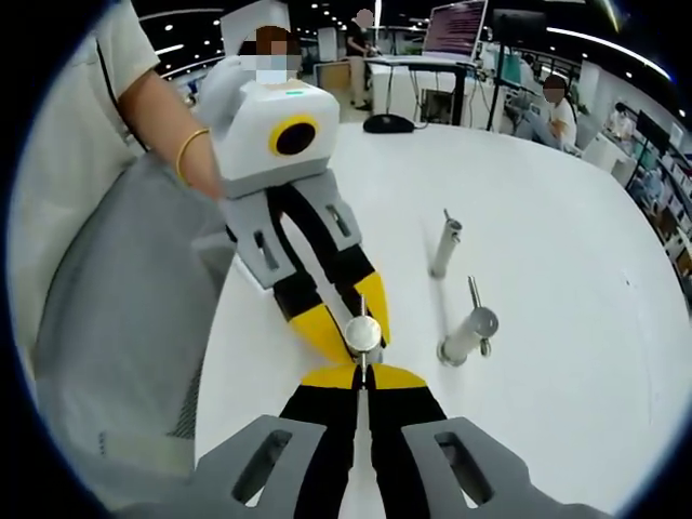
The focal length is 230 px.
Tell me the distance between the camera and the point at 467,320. approximately 11.9 cm
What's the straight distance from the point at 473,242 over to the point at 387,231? approximately 9.7 cm
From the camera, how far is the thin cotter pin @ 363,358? approximately 12.0 cm
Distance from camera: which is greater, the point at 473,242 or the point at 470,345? the point at 473,242
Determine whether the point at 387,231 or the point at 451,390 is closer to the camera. the point at 451,390
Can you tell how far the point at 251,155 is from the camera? approximately 9.7 cm
